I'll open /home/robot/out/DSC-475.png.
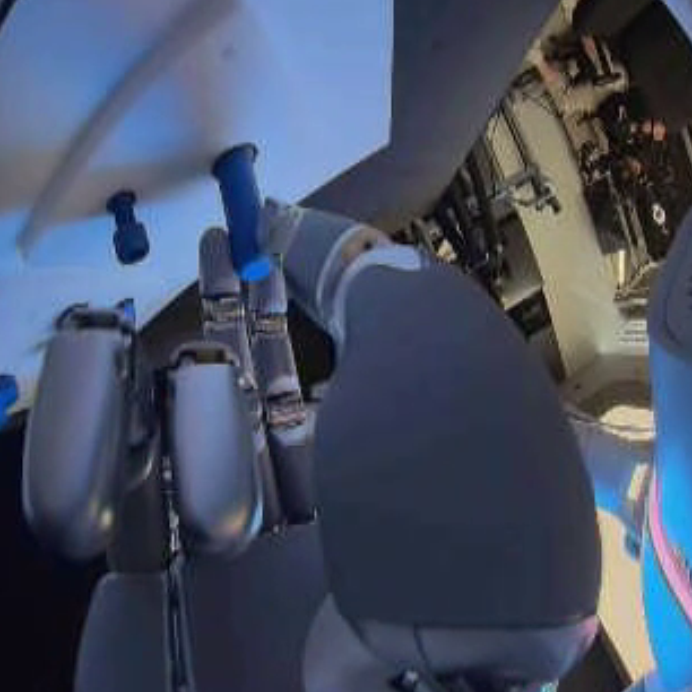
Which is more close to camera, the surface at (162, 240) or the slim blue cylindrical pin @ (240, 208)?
slim blue cylindrical pin @ (240, 208)
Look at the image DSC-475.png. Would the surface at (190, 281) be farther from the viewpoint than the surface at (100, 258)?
yes
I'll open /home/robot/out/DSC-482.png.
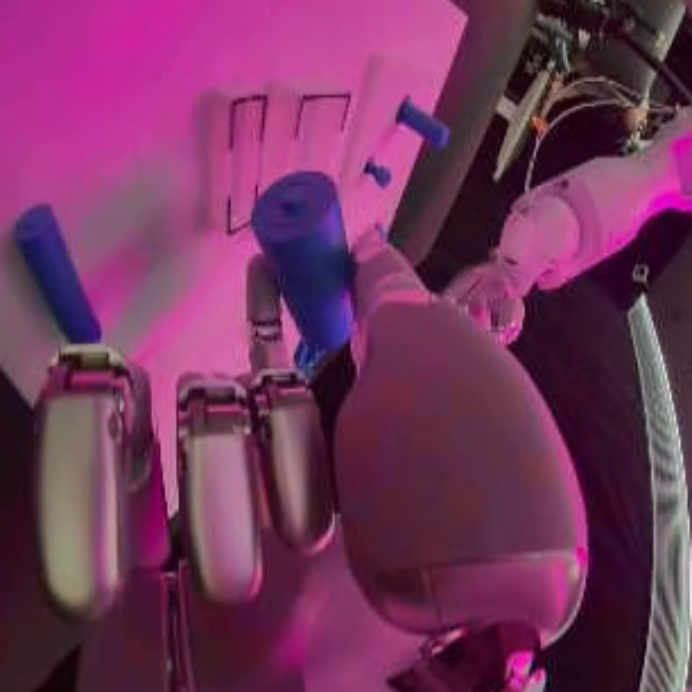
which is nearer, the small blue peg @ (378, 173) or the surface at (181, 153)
surface at (181, 153)
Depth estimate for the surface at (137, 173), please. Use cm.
9.4
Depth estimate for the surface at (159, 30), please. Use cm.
6.9
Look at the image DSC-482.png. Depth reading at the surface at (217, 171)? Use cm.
12.3
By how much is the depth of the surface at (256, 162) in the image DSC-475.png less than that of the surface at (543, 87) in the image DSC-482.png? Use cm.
93.9
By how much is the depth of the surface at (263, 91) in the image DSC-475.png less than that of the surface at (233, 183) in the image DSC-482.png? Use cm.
2.9
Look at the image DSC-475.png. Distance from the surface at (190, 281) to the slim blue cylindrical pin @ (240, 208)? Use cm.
14.4
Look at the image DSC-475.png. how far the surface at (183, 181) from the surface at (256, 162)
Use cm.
3.8
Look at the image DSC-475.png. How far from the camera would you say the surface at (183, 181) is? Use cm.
11.1
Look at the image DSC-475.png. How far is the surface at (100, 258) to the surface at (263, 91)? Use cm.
10.0
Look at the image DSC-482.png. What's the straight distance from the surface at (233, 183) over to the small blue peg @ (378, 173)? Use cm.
13.5
